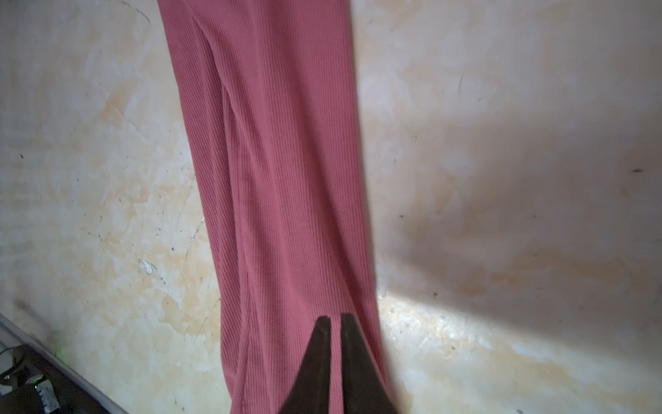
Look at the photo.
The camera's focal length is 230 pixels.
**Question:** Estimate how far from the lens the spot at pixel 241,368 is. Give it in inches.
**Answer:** 6.8 in

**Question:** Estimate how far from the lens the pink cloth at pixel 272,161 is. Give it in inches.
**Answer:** 5.7 in

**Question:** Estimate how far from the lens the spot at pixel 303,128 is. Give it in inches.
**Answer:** 5.7 in

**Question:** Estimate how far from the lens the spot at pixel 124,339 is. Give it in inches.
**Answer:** 9.4 in

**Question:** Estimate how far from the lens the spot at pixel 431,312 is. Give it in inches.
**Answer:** 5.1 in

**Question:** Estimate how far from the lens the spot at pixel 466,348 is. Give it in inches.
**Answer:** 4.9 in

